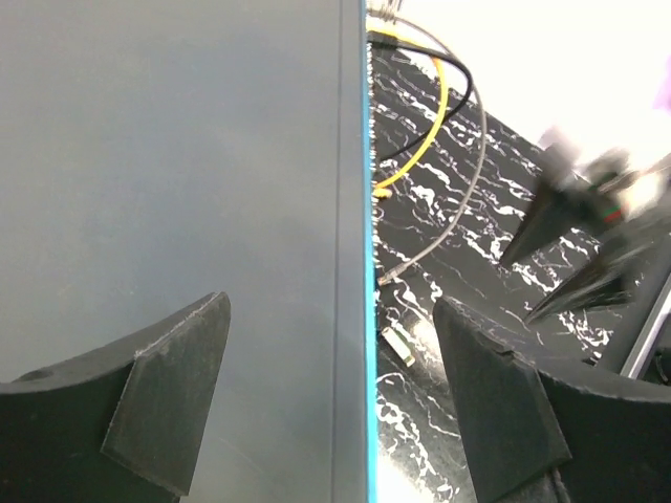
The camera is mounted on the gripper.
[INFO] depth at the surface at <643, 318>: 0.624 m
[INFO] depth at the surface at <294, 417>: 0.186 m
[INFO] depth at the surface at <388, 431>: 0.486 m
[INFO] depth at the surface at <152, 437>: 0.090 m
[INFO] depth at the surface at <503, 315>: 0.584 m
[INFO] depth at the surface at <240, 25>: 0.302 m
